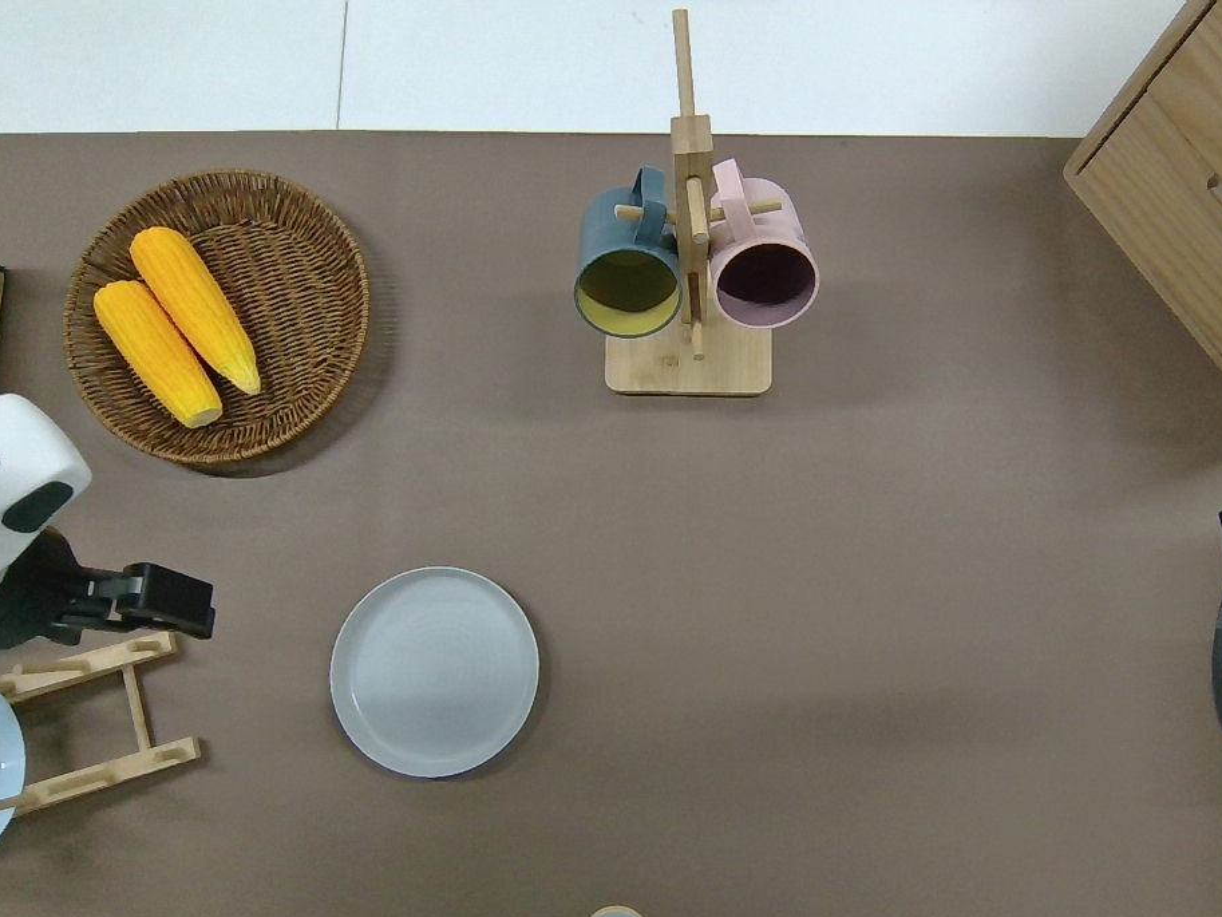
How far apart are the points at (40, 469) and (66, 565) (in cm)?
8.2
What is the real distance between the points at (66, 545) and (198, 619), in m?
0.083
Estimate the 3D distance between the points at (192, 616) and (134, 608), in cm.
4.0
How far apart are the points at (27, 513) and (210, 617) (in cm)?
17.5
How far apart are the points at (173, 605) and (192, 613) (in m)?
0.016
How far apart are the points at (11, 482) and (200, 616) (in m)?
0.150
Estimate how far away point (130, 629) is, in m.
0.558
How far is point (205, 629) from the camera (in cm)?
61.1
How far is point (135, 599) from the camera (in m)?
0.524
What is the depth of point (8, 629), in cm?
48.8
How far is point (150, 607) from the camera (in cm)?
53.0
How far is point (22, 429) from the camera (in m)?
0.462
